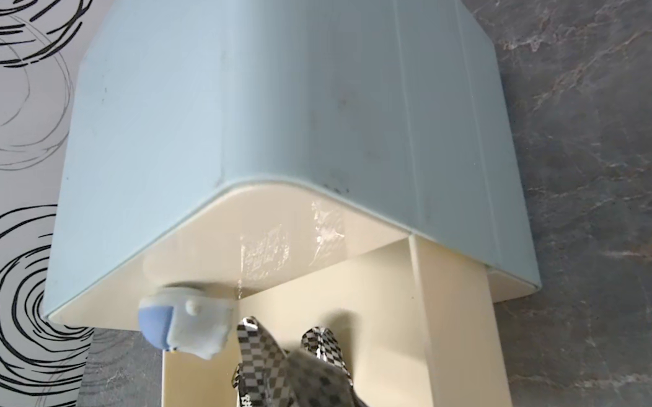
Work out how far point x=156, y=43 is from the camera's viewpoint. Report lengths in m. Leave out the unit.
0.147

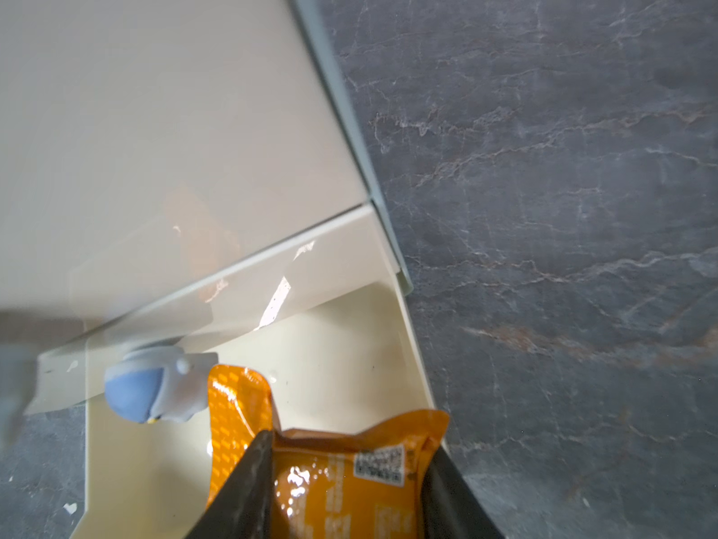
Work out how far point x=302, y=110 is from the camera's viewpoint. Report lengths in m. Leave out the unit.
0.037

